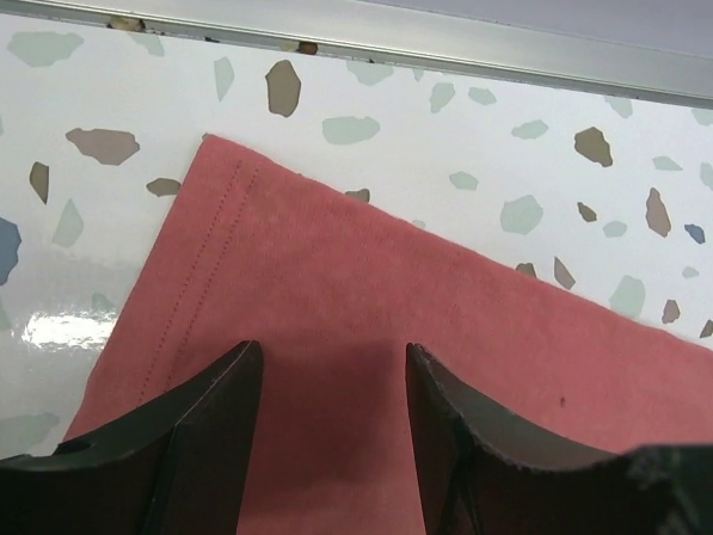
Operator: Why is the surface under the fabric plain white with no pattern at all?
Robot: It isn't plain; it has speckled, terrazzo-like chips.
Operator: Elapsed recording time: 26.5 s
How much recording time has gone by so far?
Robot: 26.5 seconds
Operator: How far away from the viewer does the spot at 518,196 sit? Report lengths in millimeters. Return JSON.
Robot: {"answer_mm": 181}
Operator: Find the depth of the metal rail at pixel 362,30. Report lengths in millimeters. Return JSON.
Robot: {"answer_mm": 176}
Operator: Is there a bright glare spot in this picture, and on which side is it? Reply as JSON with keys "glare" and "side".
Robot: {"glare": true, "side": "left"}
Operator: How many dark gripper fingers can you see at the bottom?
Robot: There are two dark gripper fingers.
